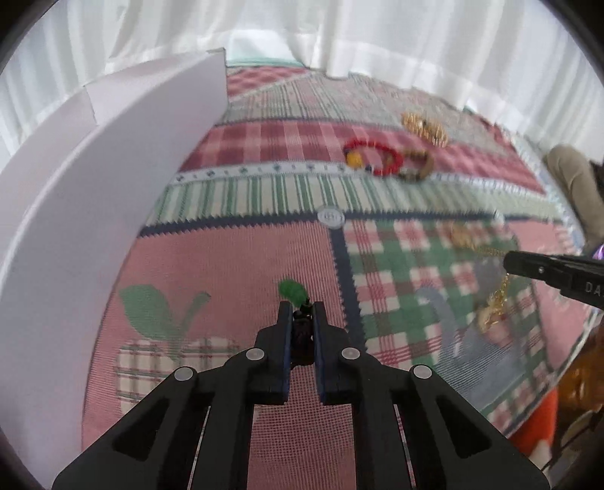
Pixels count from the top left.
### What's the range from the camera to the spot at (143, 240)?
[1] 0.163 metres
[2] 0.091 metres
1

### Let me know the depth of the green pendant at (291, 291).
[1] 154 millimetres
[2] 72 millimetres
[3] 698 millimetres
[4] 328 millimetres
1

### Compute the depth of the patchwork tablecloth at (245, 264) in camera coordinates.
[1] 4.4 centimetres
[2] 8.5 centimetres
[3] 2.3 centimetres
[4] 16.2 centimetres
4

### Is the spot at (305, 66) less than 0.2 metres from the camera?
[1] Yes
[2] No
2

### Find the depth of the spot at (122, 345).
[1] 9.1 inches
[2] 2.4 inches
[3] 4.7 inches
3

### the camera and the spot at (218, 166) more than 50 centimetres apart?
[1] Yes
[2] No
2

